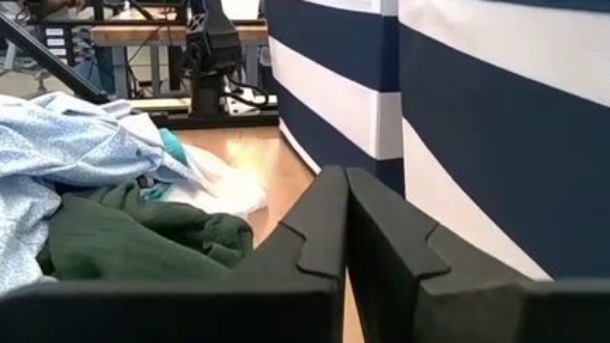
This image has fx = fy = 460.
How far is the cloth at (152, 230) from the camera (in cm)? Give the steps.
Physical size ≈ 15.7 cm
Opposite edges: (50, 229), (252, 232)
Size in the image = √((252 - 50)² + (232 - 229)²) = 202 px
Depth = focal length × physical size / size in the image = 460 × 15.7 / 202 = 35.8 cm
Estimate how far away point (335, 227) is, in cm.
7.4
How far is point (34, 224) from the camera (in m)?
0.333
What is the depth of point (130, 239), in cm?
32.7
